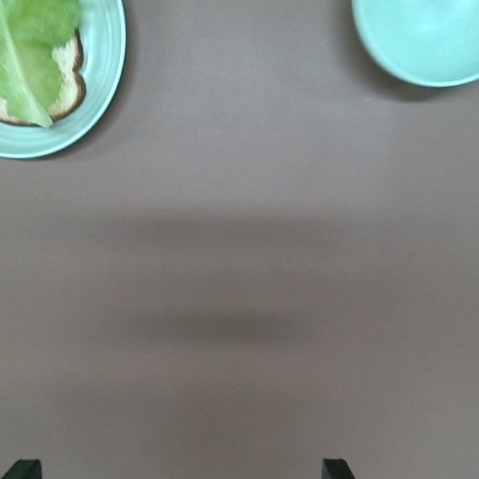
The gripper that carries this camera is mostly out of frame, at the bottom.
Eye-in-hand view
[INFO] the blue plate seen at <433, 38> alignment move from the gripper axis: Right 187 millimetres / up 246 millimetres.
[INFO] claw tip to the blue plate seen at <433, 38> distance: 389 millimetres.
